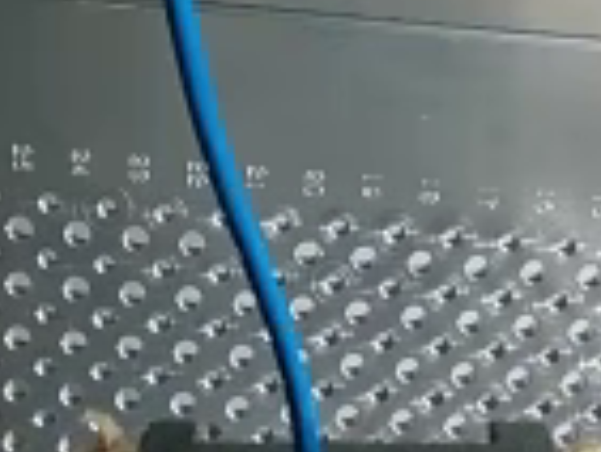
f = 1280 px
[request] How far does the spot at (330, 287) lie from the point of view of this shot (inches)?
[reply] Approx. 17.7 in.
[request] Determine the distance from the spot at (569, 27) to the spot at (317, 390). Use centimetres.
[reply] Approx. 15.3 cm.
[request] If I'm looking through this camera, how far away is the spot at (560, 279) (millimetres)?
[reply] Approx. 448 mm.
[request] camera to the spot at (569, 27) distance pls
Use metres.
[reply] Approx. 0.427 m.
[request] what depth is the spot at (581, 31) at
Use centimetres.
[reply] Approx. 42.8 cm.
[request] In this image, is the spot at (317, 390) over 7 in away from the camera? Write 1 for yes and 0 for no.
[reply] 1
